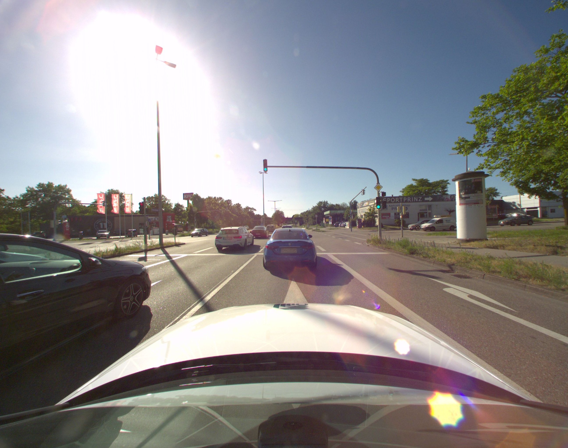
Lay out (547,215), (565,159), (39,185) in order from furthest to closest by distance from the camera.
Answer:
(39,185), (547,215), (565,159)

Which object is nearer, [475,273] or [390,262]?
[475,273]

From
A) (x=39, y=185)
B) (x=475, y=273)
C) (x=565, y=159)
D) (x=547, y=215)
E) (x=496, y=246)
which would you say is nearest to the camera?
(x=475, y=273)

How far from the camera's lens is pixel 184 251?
1302 cm

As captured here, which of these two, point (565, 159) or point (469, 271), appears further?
point (565, 159)

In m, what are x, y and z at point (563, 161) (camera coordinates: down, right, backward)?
(-2.27, 10.39, -8.02)

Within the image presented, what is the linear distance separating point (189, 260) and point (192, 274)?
3013 mm

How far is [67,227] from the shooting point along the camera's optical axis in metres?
42.3

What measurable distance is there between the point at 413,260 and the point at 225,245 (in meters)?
9.39

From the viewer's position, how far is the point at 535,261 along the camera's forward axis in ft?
20.5

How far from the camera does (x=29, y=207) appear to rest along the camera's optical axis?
65282 millimetres

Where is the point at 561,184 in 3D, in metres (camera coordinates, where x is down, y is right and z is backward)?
(-1.52, 10.98, -8.53)

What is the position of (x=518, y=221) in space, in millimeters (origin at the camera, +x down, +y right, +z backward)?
(-268, 34661, -31945)

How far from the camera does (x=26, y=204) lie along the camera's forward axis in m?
63.3

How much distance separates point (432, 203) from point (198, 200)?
2309 inches

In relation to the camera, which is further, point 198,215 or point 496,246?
point 198,215

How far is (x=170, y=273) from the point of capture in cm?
696

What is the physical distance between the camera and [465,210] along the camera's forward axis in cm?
1258

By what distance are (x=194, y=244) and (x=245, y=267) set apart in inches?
518

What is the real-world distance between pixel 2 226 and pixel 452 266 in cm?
11135

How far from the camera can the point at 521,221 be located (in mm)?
32060

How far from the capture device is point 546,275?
4.62 meters

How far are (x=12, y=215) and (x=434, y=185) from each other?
400ft
